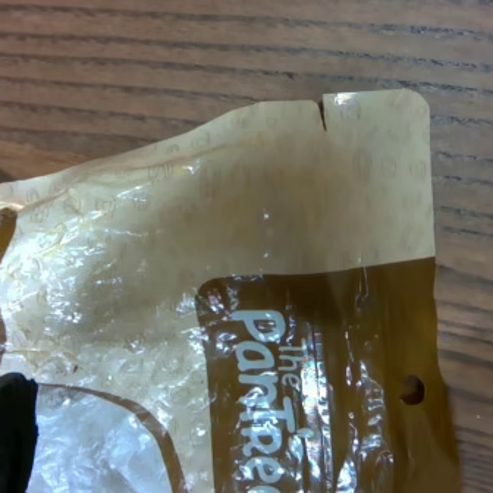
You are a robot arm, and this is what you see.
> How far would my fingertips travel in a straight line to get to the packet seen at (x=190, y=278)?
39 millimetres
